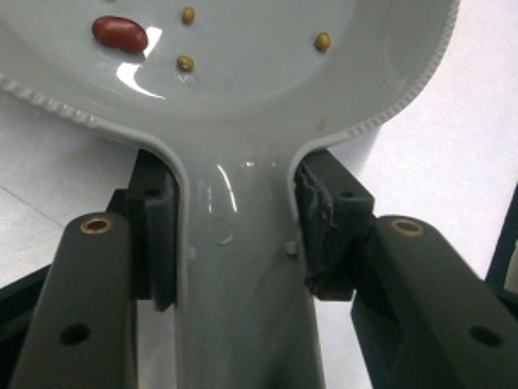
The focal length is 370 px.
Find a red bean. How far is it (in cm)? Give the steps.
Position in the image: (119, 33)
Opposite edges: (92, 25), (146, 41)
Size in the image = √((146 − 92)² + (41 − 25)²) = 56 px
True size ≈ 1.5 cm
Distance = focal length × true size ÷ size in the image = 370 × 1.5 ÷ 56 = 9.9 cm
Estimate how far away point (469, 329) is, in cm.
4.9
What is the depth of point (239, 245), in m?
0.079
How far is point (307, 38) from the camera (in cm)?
12.3
